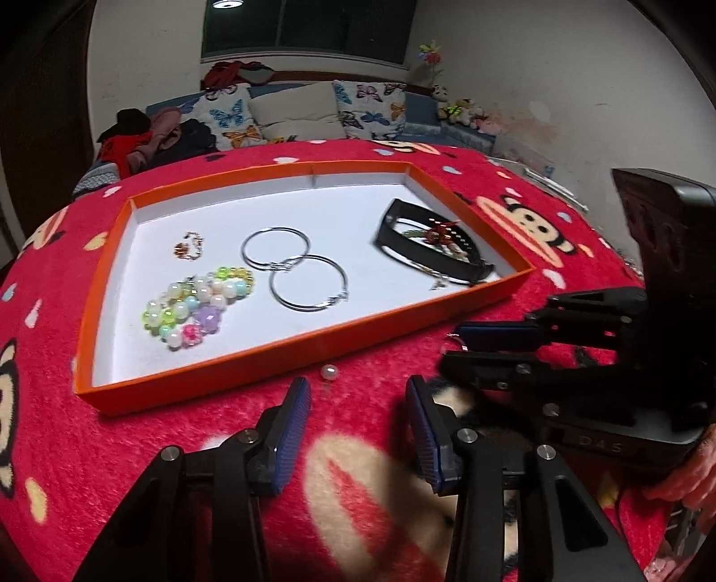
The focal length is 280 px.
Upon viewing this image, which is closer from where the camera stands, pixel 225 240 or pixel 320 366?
pixel 320 366

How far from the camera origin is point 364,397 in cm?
13.2

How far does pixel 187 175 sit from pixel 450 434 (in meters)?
0.381

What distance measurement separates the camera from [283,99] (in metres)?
1.243

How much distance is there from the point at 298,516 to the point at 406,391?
0.074 meters

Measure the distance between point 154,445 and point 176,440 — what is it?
14mm

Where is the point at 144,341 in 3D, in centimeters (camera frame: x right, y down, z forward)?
(-12.6, 1.7, 12.5)

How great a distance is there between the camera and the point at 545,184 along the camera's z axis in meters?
0.547

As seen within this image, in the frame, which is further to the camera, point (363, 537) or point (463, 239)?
point (463, 239)

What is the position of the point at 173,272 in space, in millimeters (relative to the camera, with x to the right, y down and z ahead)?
(-130, -27, 161)

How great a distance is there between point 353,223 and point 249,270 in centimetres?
10.0

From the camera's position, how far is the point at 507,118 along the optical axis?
60.53 inches

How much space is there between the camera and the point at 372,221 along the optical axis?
23.3 cm

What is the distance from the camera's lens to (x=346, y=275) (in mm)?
184

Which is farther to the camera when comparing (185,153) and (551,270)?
(185,153)

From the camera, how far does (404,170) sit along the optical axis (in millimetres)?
286

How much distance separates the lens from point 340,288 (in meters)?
0.175
